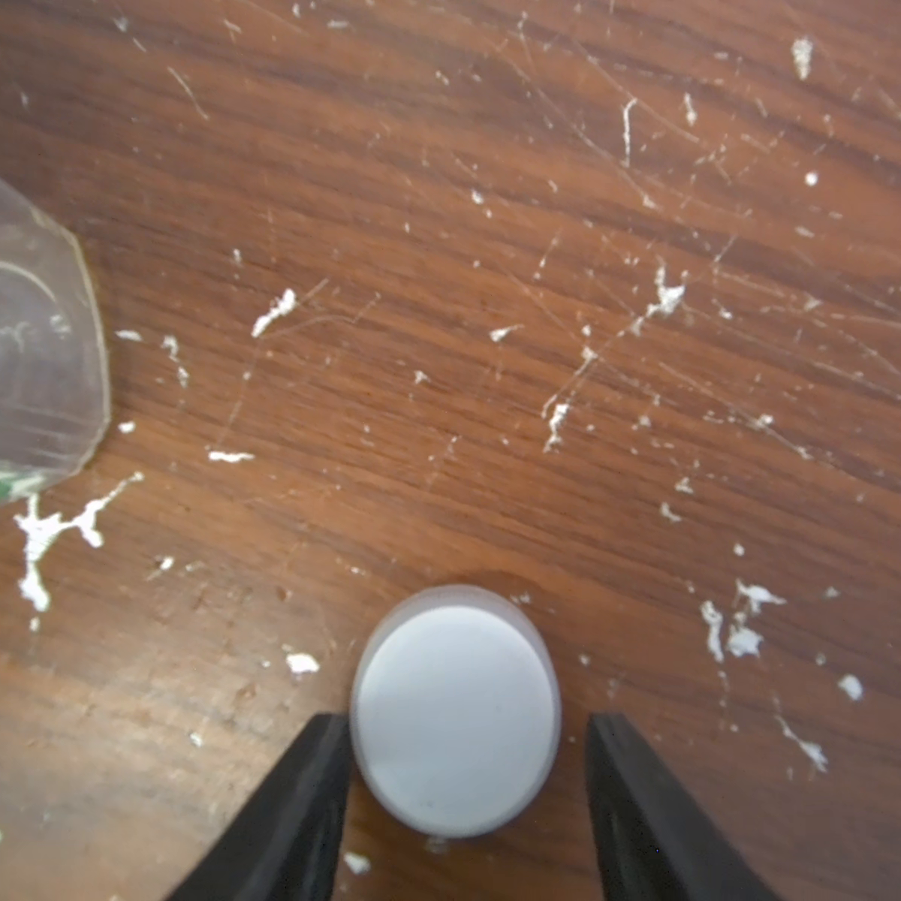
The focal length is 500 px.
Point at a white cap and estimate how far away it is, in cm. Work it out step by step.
Location: (453, 696)
Edge pixels: (351, 711), (560, 711)
Size in the image = 560 - 351 = 209 px
Actual size: about 4.1 cm
Distance from the camera = focal length * actual size / size in the image = 500 * 4.1 / 209 = 9.8 cm
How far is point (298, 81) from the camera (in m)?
0.13
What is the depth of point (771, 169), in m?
0.13
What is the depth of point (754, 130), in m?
0.13
